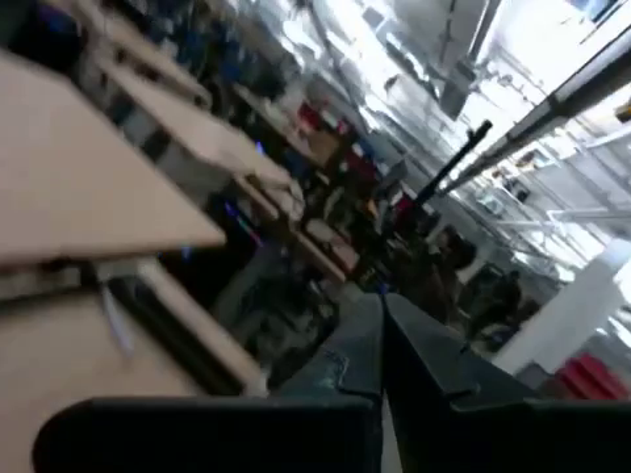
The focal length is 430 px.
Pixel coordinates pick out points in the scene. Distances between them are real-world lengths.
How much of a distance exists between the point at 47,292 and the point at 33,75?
967mm

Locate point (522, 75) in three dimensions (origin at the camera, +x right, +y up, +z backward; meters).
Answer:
(2.007, 1.562, -3.975)

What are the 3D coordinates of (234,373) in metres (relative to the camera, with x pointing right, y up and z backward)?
(-0.142, -0.245, -0.767)

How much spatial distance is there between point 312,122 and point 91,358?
4.391m

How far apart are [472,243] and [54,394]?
17.876 ft

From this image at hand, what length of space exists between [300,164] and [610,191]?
11.646ft

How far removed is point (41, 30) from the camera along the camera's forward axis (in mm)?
2849

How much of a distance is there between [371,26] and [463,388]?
18.814 ft

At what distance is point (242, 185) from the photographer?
238.9 cm

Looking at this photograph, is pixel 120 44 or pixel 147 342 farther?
pixel 120 44

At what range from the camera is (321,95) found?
5347 mm

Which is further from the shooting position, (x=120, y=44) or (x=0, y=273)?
(x=120, y=44)

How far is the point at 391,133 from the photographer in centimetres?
529.7

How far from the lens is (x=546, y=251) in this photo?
207.46 inches

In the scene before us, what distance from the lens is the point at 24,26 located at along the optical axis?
2.802 meters

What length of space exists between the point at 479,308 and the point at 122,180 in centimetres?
482.9

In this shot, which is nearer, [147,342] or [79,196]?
[147,342]

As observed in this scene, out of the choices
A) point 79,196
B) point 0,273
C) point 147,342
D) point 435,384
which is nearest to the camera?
point 435,384

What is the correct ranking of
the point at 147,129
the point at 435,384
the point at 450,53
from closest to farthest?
the point at 435,384 < the point at 147,129 < the point at 450,53

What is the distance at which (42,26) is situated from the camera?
112.27 inches

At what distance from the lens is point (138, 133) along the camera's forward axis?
233.8 cm

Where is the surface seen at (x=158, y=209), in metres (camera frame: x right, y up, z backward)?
(-0.402, 0.069, -1.129)

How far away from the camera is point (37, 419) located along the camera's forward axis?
0.467 meters
